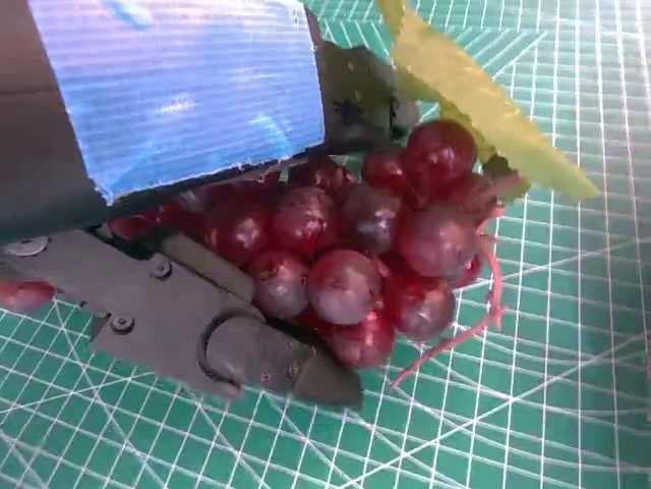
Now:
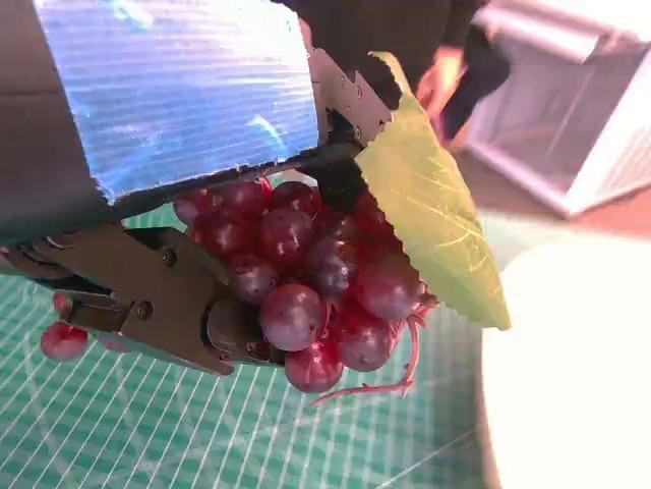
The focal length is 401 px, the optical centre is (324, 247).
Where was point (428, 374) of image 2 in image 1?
[577, 238]
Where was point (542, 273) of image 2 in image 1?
out of view
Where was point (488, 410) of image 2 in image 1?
out of view
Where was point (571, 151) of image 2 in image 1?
out of view
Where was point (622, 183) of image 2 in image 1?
out of view
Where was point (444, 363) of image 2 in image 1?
[603, 221]
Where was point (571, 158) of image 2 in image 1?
out of view
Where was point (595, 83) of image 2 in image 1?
out of view
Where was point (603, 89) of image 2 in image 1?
out of view
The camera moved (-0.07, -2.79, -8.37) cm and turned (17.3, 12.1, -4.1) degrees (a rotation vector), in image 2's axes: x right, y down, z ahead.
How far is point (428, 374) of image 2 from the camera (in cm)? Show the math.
Same point in image 1: (577, 238)
Lens distortion: small
Corrected for the turn = (577, 238) rotated by (-17.3, -12.1, 4.1) degrees = (475, 371)
Shift in x = 475 - 428 = 47 px
Pixels from centre = 475 - 324 = 151 px
Depth = (focal length · move right - pixels from centre · move ahead) / shift = (401 · (-0.07) - 151 · (-8.37)) / 47 = (-28.07 - (-1263.87)) / 47 = 1235.8 / 47 = 26.3 cm
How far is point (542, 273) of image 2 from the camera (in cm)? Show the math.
Same point in image 1: out of view, so can't triangulate
Estimated depth ≈ 26.5 cm
